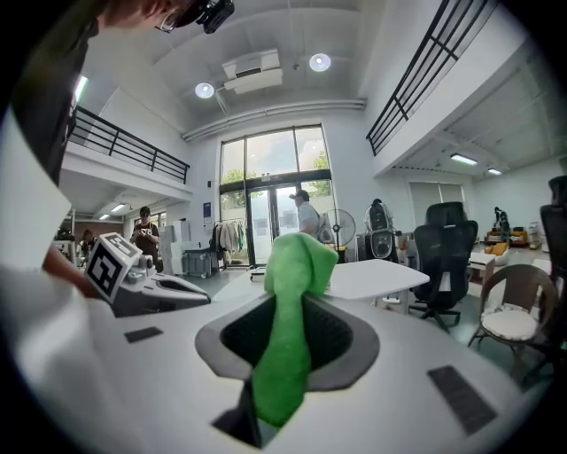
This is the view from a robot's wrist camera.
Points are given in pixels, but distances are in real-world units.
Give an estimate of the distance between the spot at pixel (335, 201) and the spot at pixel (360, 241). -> 1.33 m.
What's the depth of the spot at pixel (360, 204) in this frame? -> 3.36 m.
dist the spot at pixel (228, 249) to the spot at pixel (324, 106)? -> 5.19 m.
